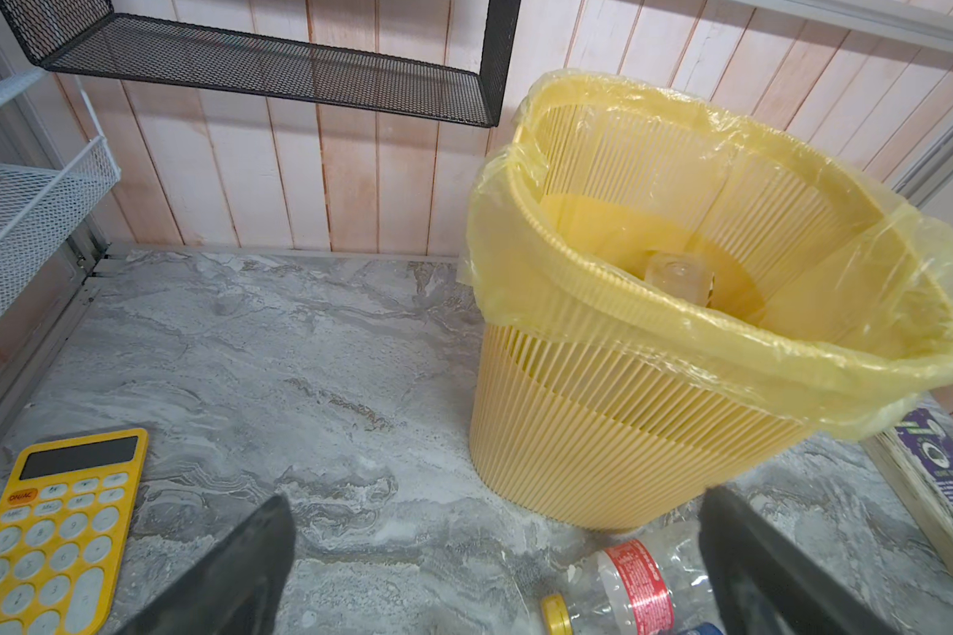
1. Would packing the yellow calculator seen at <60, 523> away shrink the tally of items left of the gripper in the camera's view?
yes
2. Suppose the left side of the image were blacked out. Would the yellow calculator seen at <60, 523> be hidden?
yes
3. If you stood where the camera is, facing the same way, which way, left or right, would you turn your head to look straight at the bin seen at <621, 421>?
right
